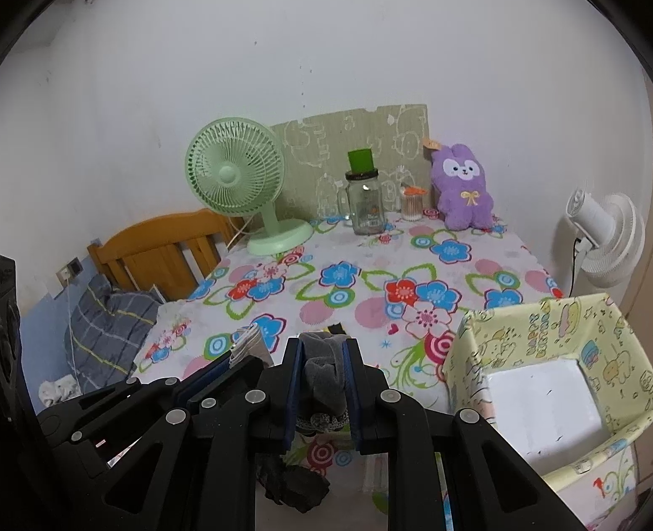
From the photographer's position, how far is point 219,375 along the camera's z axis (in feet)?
0.38

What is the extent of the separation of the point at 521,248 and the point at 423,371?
0.36 m

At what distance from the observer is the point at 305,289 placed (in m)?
0.44

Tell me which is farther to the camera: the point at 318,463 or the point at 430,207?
the point at 430,207

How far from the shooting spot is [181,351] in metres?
0.35

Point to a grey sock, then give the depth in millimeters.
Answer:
(323, 367), 103 millimeters

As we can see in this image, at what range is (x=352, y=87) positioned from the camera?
0.52 metres

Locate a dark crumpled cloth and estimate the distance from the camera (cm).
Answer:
(294,485), 14.1 cm

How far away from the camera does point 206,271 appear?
846 millimetres

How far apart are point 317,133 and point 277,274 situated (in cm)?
37.3

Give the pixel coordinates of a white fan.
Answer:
[604,237]

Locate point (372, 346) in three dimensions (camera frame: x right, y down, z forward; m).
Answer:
(0.057, 0.099, 0.304)

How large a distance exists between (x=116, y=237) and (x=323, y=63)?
40.49 inches

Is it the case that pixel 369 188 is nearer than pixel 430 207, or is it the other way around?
pixel 369 188

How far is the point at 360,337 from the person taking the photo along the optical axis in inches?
12.59

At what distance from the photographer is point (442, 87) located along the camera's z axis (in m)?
0.47

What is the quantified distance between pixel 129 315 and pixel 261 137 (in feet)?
2.68

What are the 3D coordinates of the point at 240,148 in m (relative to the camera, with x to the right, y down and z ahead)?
(-0.157, -0.217, 0.426)

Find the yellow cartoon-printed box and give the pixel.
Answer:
(554, 342)

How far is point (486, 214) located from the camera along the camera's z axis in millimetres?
484

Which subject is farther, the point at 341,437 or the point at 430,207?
the point at 430,207
